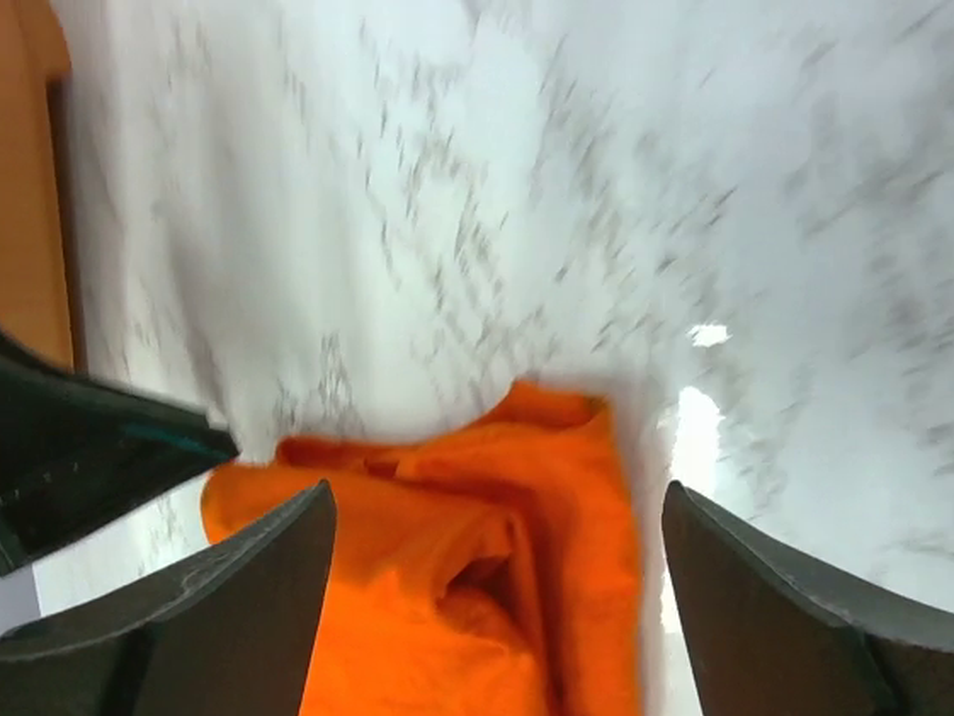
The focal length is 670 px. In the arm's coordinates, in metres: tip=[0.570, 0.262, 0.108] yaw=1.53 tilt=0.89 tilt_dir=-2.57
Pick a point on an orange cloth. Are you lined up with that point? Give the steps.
Orange cloth: at (471, 687)
Where the gripper would land, going straight down: (648, 434)
Offset right in the picture: about -0.047 m
Offset up in the picture: about -0.089 m
Picture right, in the arm's axes = (cos(yaw), sin(yaw)) = (cos(1.53), sin(1.53)) = (0.041, 0.999)
Picture up, in the arm's axes = (-sin(yaw), cos(yaw)) = (-0.999, 0.041)
Move = offset right * picture right + offset up * picture up = -0.047 * (0.041, 0.999) + (-0.089) * (-0.999, 0.041) = (0.087, -0.051) m
Target = tip + move = (0.570, 0.262) + (0.087, -0.051) = (0.657, 0.211) m
Length of the move = sqrt(0.087^2 + (-0.051)^2) = 0.101 m
Lined up (within 0.02 m)? 0.101 >= 0.02, so no
